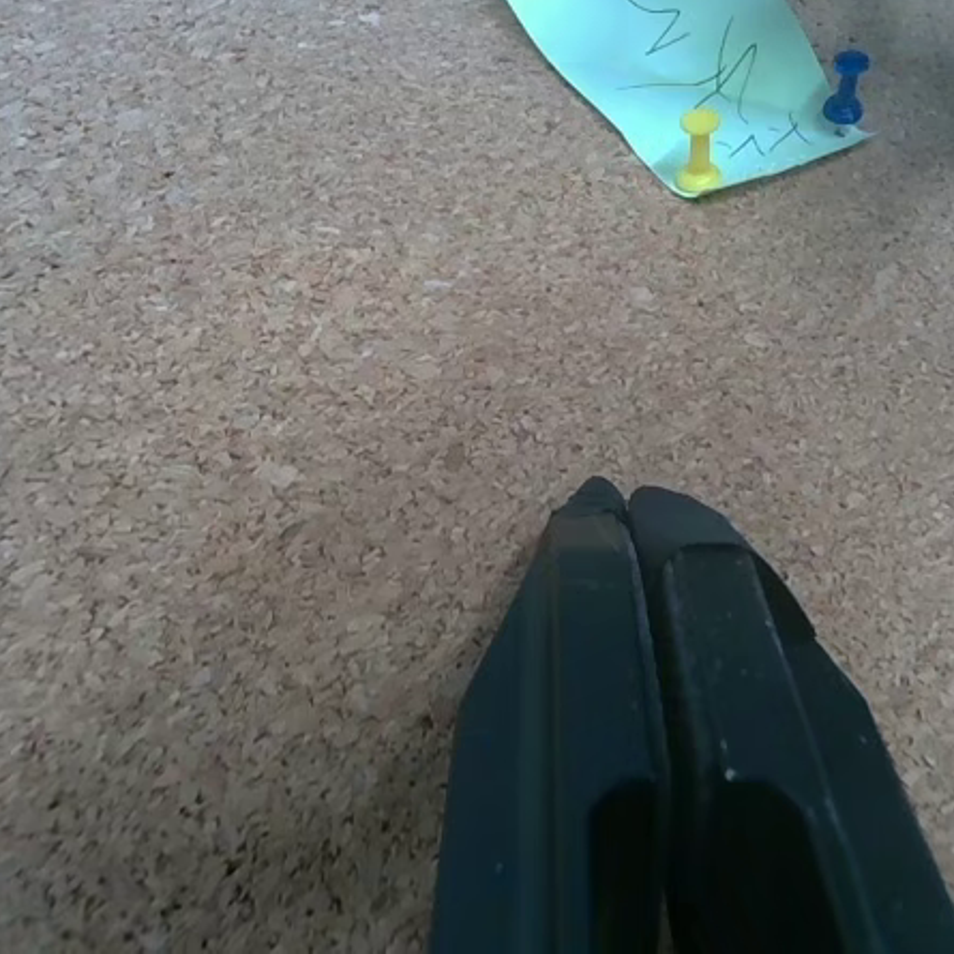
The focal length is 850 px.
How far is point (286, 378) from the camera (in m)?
0.112
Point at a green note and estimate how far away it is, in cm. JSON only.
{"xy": [661, 22], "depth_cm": 17.4}
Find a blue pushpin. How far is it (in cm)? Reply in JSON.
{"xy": [843, 108], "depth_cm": 16.6}
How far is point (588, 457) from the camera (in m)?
0.113
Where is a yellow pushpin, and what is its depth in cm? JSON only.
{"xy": [699, 176], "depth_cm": 15.0}
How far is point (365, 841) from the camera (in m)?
0.082
